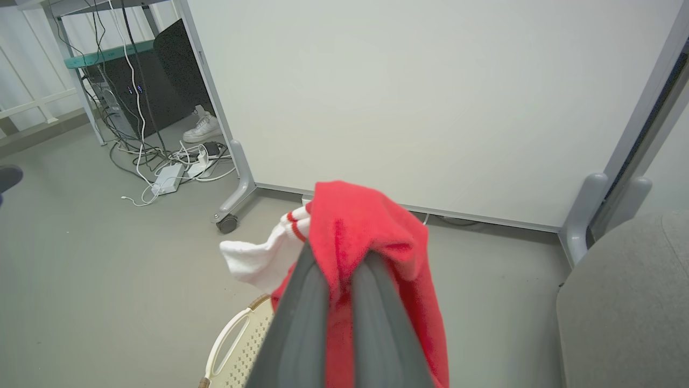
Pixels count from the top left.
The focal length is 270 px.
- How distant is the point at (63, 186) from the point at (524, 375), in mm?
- about 1919 millimeters
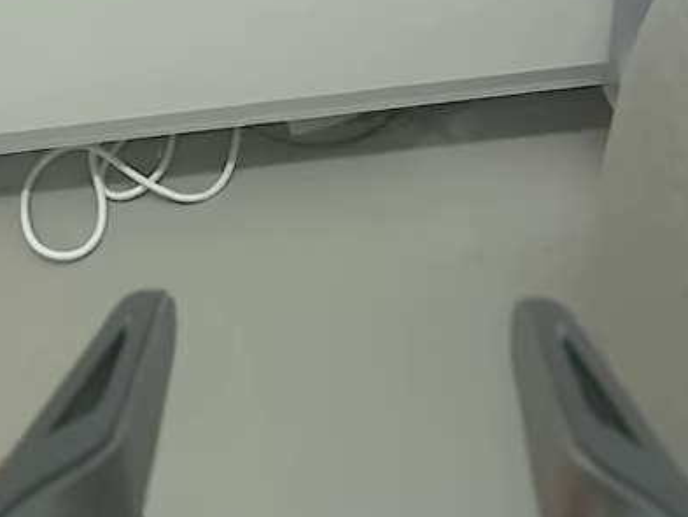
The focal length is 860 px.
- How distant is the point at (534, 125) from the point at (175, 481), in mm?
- about 444 millimeters
